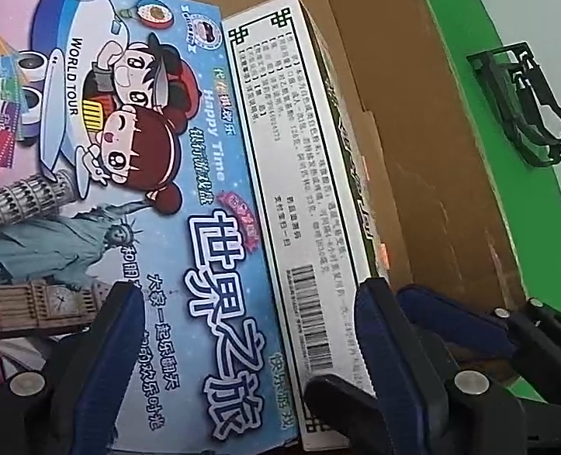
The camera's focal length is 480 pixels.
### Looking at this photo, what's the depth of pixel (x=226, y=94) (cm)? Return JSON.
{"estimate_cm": 19.1}

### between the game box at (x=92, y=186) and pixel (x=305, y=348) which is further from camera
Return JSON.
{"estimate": "pixel (x=305, y=348)"}

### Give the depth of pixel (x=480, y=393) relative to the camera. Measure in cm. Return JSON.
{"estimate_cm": 7.9}

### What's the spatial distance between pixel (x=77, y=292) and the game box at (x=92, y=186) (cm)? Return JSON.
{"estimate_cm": 3.5}

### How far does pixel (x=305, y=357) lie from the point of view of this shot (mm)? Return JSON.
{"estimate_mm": 179}

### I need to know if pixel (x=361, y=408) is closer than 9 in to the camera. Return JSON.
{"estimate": true}

